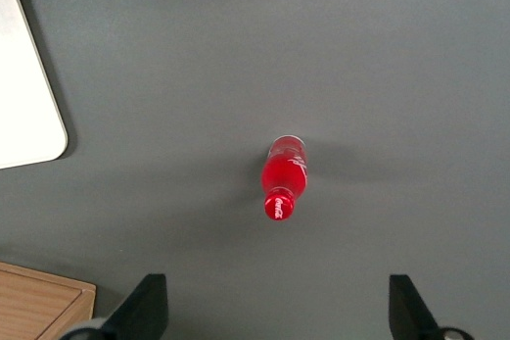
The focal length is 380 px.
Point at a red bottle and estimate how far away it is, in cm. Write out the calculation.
Position in the image: (285, 176)
Edge pixels: (261, 177), (306, 177)
Size in the image = 306 - 261 = 45 px
Physical size ≈ 5.0 cm
Distance = focal length × physical size / size in the image = 380 × 5.0 / 45 = 42.2 cm
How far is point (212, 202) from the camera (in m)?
0.559
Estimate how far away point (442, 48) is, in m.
0.494
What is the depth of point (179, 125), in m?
0.527
